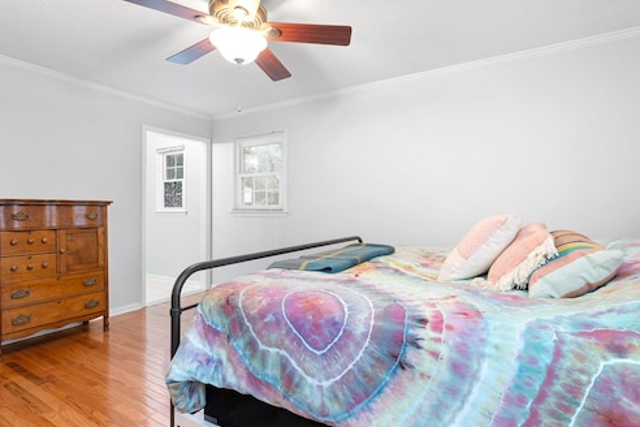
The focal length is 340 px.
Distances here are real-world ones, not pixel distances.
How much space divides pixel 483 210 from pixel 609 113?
1142mm

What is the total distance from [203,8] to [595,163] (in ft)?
10.0

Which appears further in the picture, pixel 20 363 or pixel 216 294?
pixel 20 363

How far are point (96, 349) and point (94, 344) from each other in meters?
0.15

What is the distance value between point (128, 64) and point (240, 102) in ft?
4.39

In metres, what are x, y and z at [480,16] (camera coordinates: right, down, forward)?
(1.10, -1.34, 2.31)

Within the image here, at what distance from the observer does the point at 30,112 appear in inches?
125

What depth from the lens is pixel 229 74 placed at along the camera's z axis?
337cm

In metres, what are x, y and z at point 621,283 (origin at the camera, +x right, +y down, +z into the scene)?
(0.97, 0.22, 1.09)

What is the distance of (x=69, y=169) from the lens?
11.3 feet

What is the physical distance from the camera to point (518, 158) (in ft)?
9.51

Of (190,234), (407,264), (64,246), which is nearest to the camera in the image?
(407,264)

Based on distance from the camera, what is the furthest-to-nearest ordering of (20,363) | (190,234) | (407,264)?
(190,234), (20,363), (407,264)

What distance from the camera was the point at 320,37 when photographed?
1947mm

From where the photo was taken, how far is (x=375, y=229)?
11.8ft

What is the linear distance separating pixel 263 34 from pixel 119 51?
1.65 meters

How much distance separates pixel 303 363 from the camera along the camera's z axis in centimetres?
112

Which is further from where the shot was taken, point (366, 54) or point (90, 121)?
point (90, 121)

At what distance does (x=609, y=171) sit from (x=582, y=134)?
341mm

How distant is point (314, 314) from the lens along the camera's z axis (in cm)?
114

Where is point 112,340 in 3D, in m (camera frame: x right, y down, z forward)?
(-1.80, 1.10, 3.03)

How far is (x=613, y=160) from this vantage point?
8.42 ft
